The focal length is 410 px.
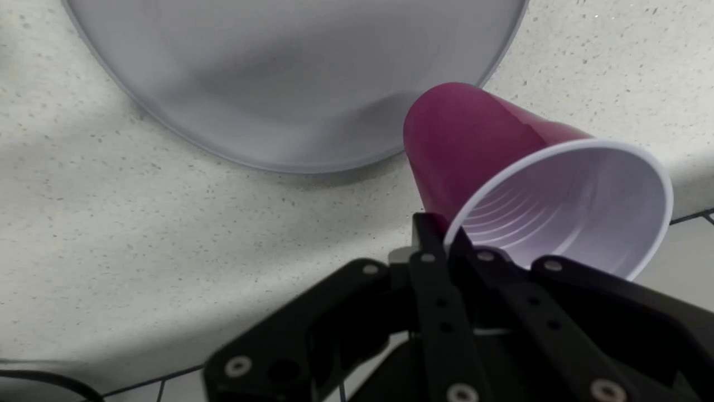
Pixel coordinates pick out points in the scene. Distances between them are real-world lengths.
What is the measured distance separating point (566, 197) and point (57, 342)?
46.6 centimetres

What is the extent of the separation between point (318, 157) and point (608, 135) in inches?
9.66

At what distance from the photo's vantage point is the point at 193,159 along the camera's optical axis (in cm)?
30.1

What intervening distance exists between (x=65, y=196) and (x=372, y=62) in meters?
0.247

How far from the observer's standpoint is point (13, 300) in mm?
356

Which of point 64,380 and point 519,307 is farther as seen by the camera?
point 64,380

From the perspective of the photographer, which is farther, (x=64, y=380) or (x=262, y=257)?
(x=64, y=380)

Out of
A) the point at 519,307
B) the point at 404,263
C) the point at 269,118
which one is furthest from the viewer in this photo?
the point at 269,118

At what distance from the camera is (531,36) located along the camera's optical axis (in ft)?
0.927

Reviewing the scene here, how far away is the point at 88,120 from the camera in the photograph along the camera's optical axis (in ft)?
0.891

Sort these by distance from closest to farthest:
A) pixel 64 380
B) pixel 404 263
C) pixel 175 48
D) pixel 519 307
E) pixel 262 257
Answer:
1. pixel 519 307
2. pixel 404 263
3. pixel 175 48
4. pixel 262 257
5. pixel 64 380

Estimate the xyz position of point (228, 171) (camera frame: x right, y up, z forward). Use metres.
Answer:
(-0.101, 0.019, 0.312)

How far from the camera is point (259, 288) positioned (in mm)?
394

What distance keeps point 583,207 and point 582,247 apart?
0.058 ft

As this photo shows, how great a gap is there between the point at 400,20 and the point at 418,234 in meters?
0.173

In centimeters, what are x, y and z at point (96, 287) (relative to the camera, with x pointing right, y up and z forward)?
(-23.5, -8.1, 36.2)

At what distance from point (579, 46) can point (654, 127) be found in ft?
0.386

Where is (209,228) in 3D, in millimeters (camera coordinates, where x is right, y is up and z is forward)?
(-127, -27, 341)

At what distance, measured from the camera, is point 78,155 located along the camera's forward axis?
0.937 feet

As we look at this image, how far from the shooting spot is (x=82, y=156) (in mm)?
286

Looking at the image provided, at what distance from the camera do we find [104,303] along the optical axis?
37.6cm

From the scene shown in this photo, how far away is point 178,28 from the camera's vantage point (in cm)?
24.3

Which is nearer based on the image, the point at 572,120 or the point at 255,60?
the point at 255,60
